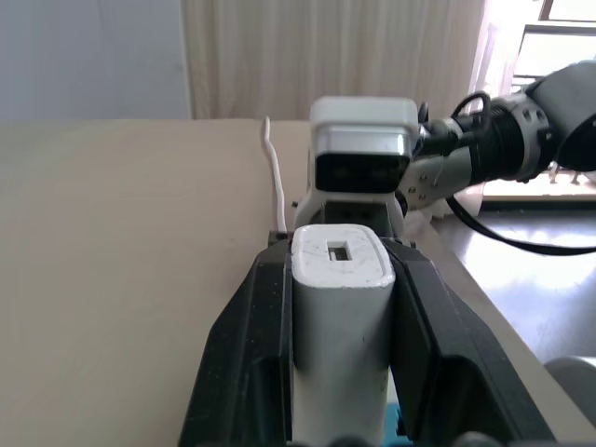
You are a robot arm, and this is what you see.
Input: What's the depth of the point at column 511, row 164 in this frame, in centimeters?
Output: Estimated at 27.4 centimeters.
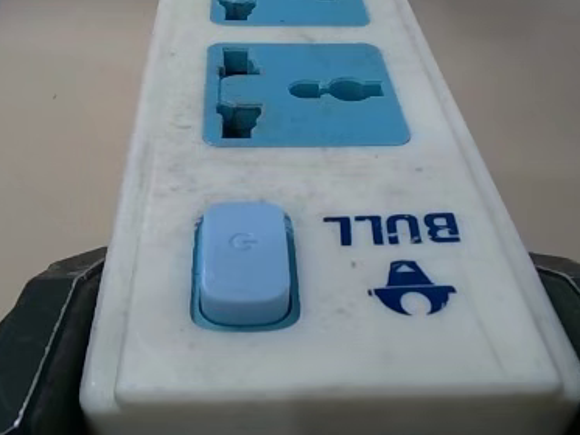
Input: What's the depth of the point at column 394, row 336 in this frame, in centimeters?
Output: Estimated at 6.6 centimeters.
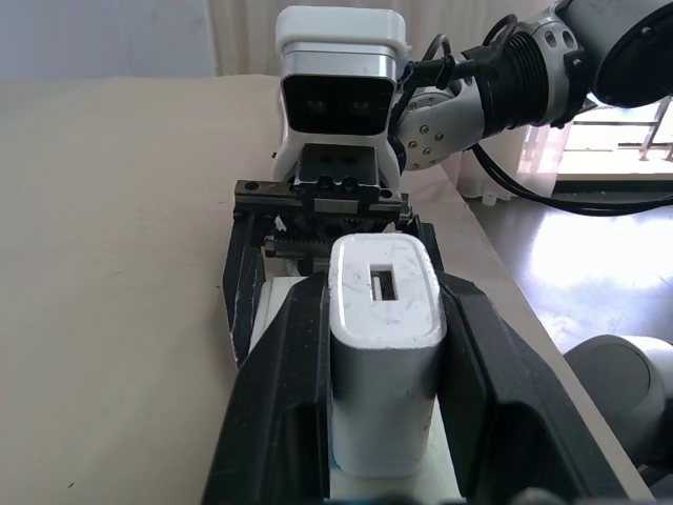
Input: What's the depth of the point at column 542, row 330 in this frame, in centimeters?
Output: Estimated at 19.0 centimeters.
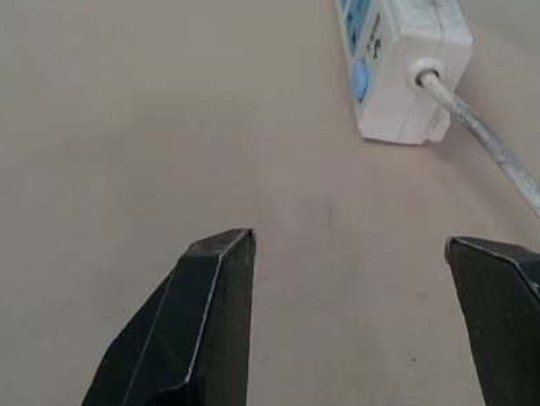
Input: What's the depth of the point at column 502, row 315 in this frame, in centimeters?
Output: Estimated at 7.8 centimeters.
